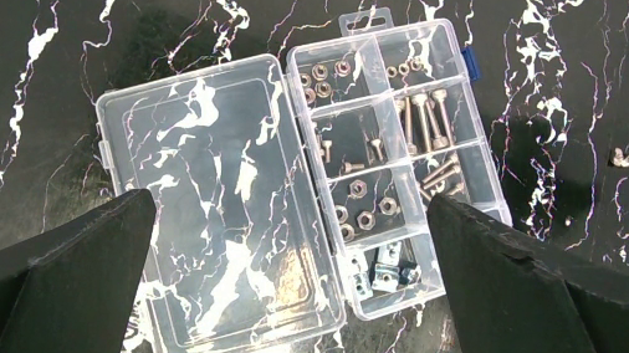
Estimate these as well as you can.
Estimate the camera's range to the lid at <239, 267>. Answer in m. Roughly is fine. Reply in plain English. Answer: Estimated at 0.36 meters.
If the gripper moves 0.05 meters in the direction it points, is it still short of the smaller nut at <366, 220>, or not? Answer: Yes.
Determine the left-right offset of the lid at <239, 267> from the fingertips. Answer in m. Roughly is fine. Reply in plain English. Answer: That's 0.04 meters left.
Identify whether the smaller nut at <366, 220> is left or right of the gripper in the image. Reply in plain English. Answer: Should be right.
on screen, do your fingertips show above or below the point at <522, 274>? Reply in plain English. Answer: The fingertips appear above the point at <522, 274> in the 2D image.
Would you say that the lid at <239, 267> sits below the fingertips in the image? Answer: Yes.
